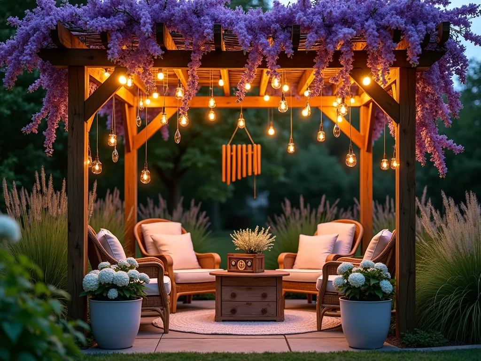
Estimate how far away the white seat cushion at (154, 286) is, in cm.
576.2
